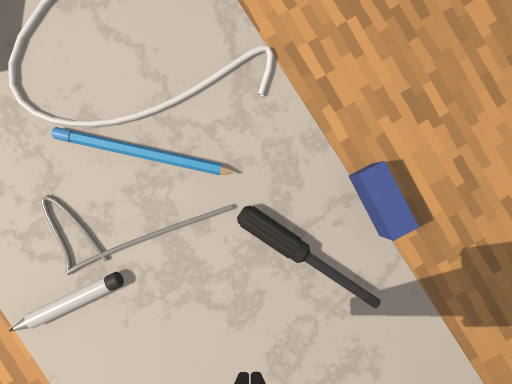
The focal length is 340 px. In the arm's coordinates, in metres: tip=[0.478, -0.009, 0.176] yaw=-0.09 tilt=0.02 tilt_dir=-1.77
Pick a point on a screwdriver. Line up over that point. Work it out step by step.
Screwdriver: at (296, 249)
Where the gripper would land: (249, 315)
Offset right in the picture ≈ 0.032 m
Offset up in the picture ≈ 0.050 m
Picture right, in the arm's axes = (cos(yaw), sin(yaw)) = (cos(-0.09), sin(-0.09)) = (0.996, -0.090)
Picture up, in the arm's axes = (-sin(yaw), cos(yaw)) = (0.090, 0.996)
Move = offset right · picture right + offset up · picture up = 0.032 · (0.996, -0.090) + 0.050 · (0.090, 0.996) = (0.036, 0.047) m
Goal = tip + move = (0.478, -0.009) + (0.036, 0.047) = (0.514, 0.038) m
Distance to move = √(0.036² + 0.047²) = 0.059 m
Lined up to begin with (within 0.02 m)? 0.059 ≥ 0.02, so no
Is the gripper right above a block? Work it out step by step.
Block: at (383, 201)
Where the gripper would land: (249, 315)
Offset right in the picture ≈ 0.088 m
Offset up in the picture ≈ 0.083 m
Picture right, in the arm's axes = (cos(yaw), sin(yaw)) = (cos(-0.09), sin(-0.09)) = (0.996, -0.090)
Picture up, in the arm's axes = (-sin(yaw), cos(yaw)) = (0.090, 0.996)
Move = offset right · picture right + offset up · picture up = 0.088 · (0.996, -0.090) + 0.083 · (0.090, 0.996) = (0.095, 0.075) m
Goal = tip + move = (0.478, -0.009) + (0.095, 0.075) = (0.573, 0.066) m
Distance to move = √(0.095² + 0.075²) = 0.121 m
Lined up (within 0.02 m)? 0.121 ≥ 0.02, so no
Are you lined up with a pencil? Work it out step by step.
Pencil: at (140, 151)
Where the gripper would land: (249, 315)
Offset right in the picture ≈ -0.076 m
Offset up in the picture ≈ 0.119 m
Picture right, in the arm's axes = (cos(yaw), sin(yaw)) = (cos(-0.09), sin(-0.09)) = (0.996, -0.090)
Picture up, in the arm's axes = (-sin(yaw), cos(yaw)) = (0.090, 0.996)
Move = offset right · picture right + offset up · picture up = -0.076 · (0.996, -0.090) + 0.119 · (0.090, 0.996) = (-0.065, 0.125) m
Goal = tip + move = (0.478, -0.009) + (-0.065, 0.125) = (0.413, 0.116) m
Distance to move = √((-0.065)² + 0.125²) = 0.141 m
Lined up (within 0.02 m)? 0.141 ≥ 0.02, so no
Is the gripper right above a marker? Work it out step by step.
Marker: at (70, 301)
Where the gripper would land: (249, 315)
Offset right in the picture ≈ -0.123 m
Offset up in the picture ≈ 0.015 m
Picture right, in the arm's axes = (cos(yaw), sin(yaw)) = (cos(-0.09), sin(-0.09)) = (0.996, -0.090)
Picture up, in the arm's axes = (-sin(yaw), cos(yaw)) = (0.090, 0.996)
Move = offset right · picture right + offset up · picture up = -0.123 · (0.996, -0.090) + 0.015 · (0.090, 0.996) = (-0.121, 0.026) m
Goal = tip + move = (0.478, -0.009) + (-0.121, 0.026) = (0.357, 0.017) m
Distance to move = √((-0.121)² + 0.026²) = 0.124 m
Lined up (within 0.02 m)? 0.124 ≥ 0.02, so no
